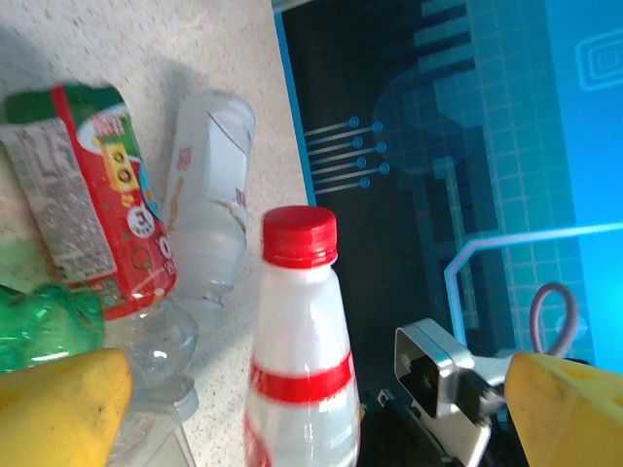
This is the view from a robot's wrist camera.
Q1. Do the gripper's fingertips sit within 10 inches of the green bottle @ (51, 323), measured in a straight line? Return a boolean.
A1. true

Q2. Would moving the gripper ahead by 2.9 inches carry its fingertips past the white bottle @ (302, 411)? Return a boolean.
A2. true

Q3. As the image shows it, is the green bottle @ (51, 323) left or right of the red cap @ (299, 233)?
A3. left

Q4. If the green bottle @ (51, 323) stays put, which way does the white bottle @ (302, 411) go to reach it, right or left?
A4. left

Q5. Does the red cap @ (299, 233) need to move down or up in the image so that it reaches the green bottle @ (51, 323)?
A5. down

Q6. Compared with the white bottle @ (302, 411), is the red cap @ (299, 233) down or up in the picture?
A6. up

